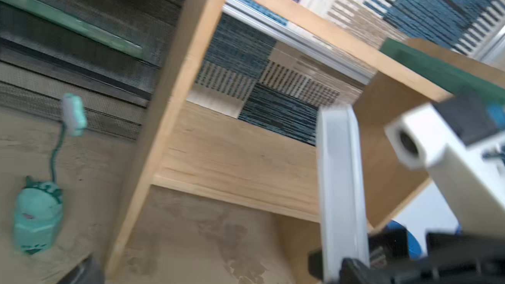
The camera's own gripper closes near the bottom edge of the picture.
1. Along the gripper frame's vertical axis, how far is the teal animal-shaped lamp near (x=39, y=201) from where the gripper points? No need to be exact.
Down: 15 cm
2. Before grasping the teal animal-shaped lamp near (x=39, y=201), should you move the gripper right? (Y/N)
N
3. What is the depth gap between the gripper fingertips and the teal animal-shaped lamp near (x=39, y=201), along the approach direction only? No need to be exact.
Around 20 cm
